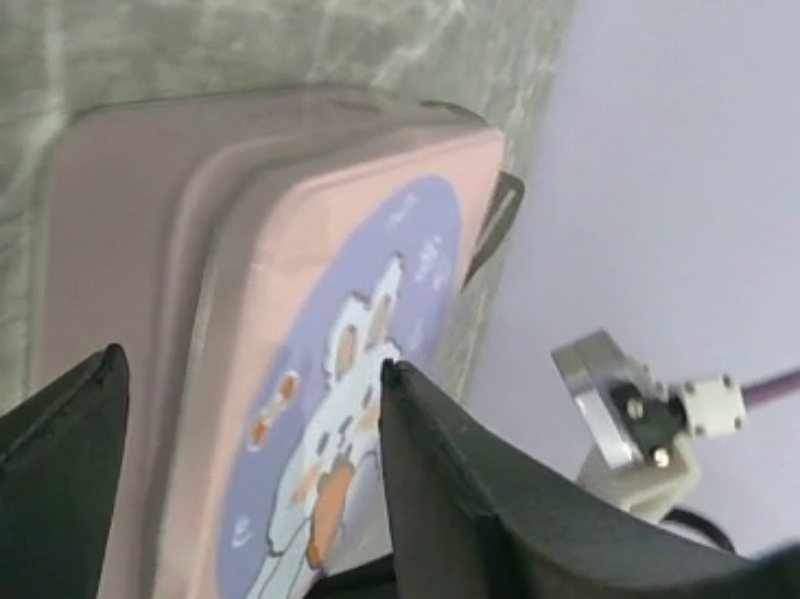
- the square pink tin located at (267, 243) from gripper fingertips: 2.0 inches
